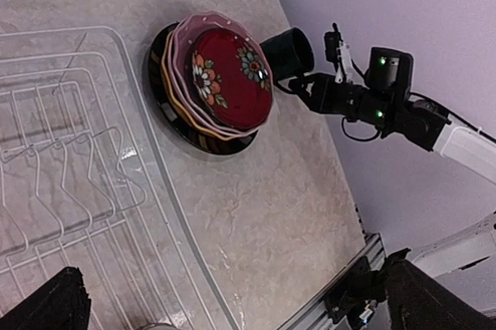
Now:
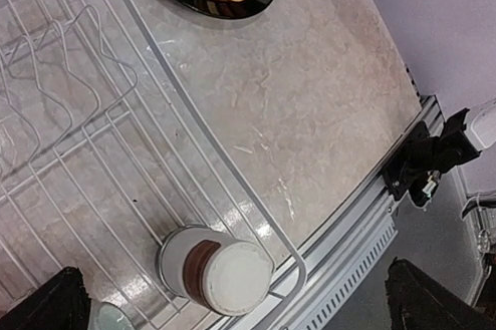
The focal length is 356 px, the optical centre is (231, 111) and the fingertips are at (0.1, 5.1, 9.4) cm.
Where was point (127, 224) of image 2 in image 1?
[105, 313]
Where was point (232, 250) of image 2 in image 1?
out of view
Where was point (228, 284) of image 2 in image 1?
out of view
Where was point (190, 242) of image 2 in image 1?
out of view
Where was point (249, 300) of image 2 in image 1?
out of view
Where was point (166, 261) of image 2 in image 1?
out of view
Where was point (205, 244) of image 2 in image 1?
out of view
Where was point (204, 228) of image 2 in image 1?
[172, 327]
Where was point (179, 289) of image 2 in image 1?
out of view
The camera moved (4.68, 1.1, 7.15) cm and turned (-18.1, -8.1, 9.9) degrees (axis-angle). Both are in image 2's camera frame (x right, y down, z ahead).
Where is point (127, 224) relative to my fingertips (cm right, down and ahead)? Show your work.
Match in image 1: (105, 313)
Lens distortion: too large to triangulate
Depth ≈ 32.9 cm
Right of the camera ≈ -10.3 cm
Down from the camera ≈ 11.1 cm
From the fingertips = (right, down, depth) − fingertips = (-10.3, 11.1, 32.9) − (0.1, 5.1, 9.4) = (-10.4, 6.0, 23.5) cm
Between the fingers? no
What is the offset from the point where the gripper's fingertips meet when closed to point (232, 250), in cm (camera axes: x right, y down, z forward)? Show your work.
Match in image 1: out of view, so can't triangulate
Depth ≈ 26.3 cm
Right of the camera ≈ 0.1 cm
Down from the camera ≈ 10.8 cm
From the fingertips = (right, down, depth) − fingertips = (0.1, 10.8, 26.3) − (0.1, 5.1, 9.4) = (0.0, 5.7, 16.9) cm
Between the fingers? no
